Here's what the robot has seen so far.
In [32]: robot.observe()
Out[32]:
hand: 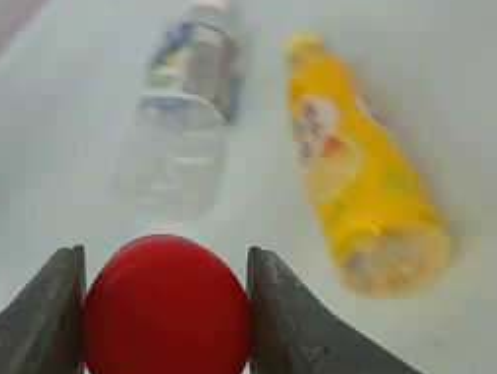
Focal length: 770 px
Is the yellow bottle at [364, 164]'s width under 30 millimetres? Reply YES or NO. NO
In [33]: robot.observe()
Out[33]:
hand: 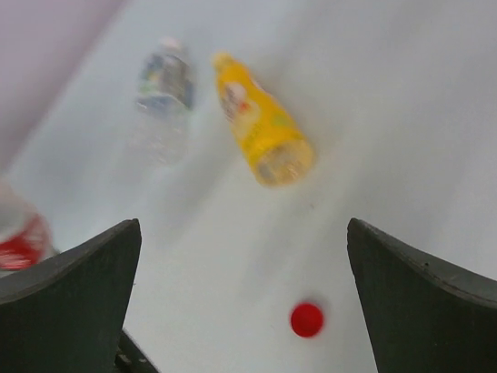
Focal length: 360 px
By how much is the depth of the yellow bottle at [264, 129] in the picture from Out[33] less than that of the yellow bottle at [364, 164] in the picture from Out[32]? 96 millimetres
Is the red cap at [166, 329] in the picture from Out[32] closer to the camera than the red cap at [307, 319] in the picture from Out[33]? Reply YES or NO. YES
